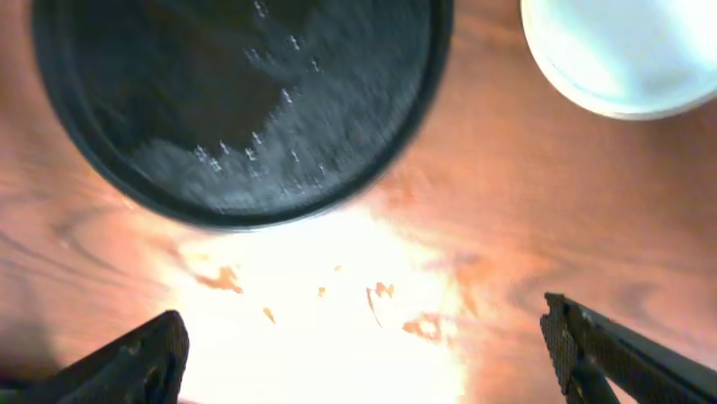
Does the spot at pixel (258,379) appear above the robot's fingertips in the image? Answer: no
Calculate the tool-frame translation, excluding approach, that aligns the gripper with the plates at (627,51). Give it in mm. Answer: right: 220 mm, up: 60 mm
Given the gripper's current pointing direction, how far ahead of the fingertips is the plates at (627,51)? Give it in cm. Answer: approximately 25 cm
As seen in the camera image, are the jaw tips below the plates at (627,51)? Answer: yes
